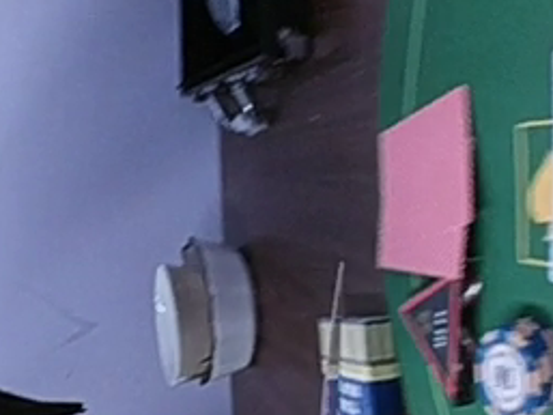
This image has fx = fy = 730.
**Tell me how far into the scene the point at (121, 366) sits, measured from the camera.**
roughly 31.5 in

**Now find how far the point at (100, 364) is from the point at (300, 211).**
roughly 14.9 in

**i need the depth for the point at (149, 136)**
roughly 31.0 in

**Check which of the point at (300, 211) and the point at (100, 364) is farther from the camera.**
the point at (100, 364)

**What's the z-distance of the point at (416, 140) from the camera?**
roughly 14.0 in

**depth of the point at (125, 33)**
roughly 30.4 in

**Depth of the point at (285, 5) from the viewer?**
roughly 19.4 in

